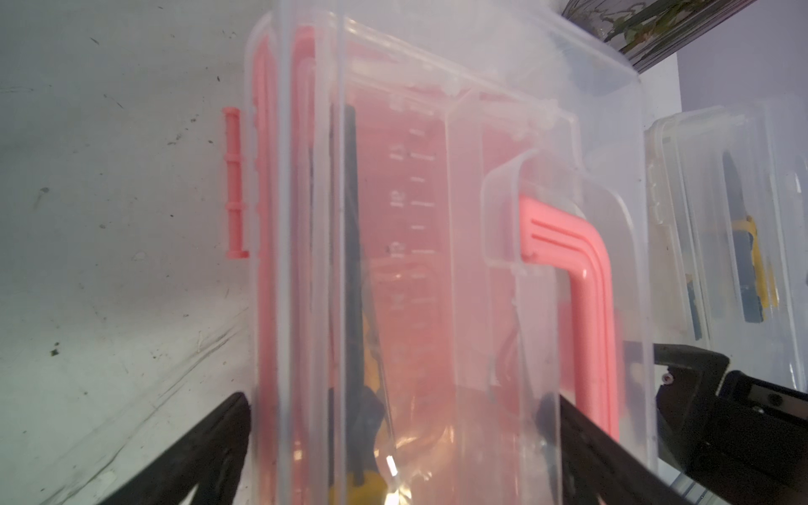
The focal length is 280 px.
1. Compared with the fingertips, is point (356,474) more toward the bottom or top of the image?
Point (356,474) is closer to the bottom edge than the fingertips.
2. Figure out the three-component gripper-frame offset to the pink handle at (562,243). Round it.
2 inches to the right, 2 inches up, 1 inch forward.
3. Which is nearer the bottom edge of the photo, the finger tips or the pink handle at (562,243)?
The finger tips are nearer the bottom of the photo than the pink handle at (562,243).
